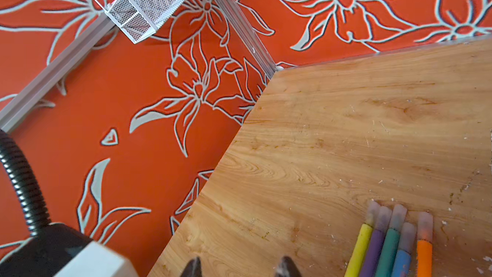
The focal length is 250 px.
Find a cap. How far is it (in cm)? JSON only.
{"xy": [426, 217], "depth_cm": 32.0}
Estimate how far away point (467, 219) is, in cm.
30.2
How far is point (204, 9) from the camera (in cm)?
71.5
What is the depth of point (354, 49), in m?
0.635
